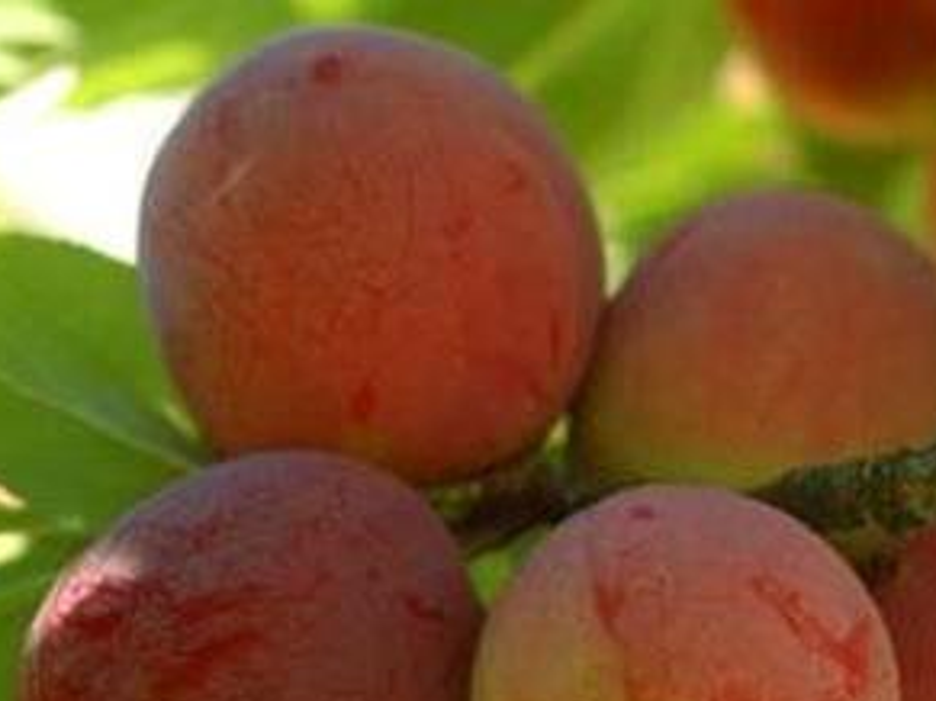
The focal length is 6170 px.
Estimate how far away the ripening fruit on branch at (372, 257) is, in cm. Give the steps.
Opposite edges: (137, 257), (603, 257)
Real size ≈ 4.8 cm
Size in the image = 603 - 137 = 466 px
Depth = focal length * real size / size in the image = 6170 * 4.8 / 466 = 63.6 cm
